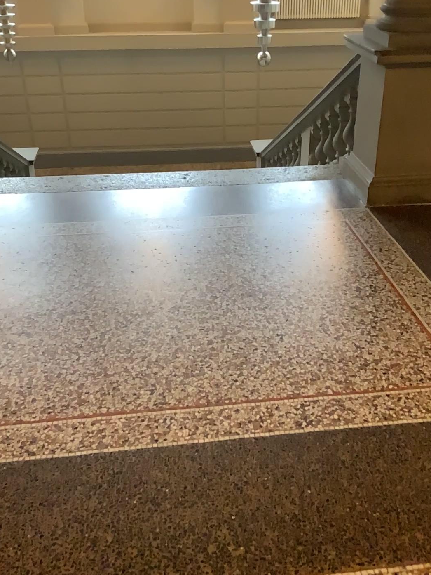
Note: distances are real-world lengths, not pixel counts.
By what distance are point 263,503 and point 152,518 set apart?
0.32 metres

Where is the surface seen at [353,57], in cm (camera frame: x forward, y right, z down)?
(402, 85, -142)

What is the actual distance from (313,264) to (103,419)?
146 cm

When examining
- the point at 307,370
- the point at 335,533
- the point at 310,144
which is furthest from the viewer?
the point at 310,144

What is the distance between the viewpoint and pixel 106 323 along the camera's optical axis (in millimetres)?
2800

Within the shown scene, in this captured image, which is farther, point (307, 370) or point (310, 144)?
point (310, 144)

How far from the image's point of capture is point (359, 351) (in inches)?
102

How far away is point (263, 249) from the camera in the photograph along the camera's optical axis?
3445 mm

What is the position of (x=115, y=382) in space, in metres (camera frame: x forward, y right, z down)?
(2.43, -0.37, 0.35)

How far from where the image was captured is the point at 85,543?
178 cm

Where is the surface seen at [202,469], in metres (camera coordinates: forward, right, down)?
(2.03, -0.04, 0.56)

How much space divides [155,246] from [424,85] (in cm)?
179

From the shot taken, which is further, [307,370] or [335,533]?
[307,370]

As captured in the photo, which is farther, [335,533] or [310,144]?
[310,144]

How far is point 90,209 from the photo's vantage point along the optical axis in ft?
13.2

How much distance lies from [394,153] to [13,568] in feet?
10.1

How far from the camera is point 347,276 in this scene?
124 inches

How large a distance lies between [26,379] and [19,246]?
1262 millimetres

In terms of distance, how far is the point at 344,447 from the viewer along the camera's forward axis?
210cm

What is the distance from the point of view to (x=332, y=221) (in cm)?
377

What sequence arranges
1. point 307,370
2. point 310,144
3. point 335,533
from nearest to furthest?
point 335,533 < point 307,370 < point 310,144

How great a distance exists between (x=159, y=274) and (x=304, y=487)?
153 cm

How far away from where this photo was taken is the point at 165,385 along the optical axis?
2.41m
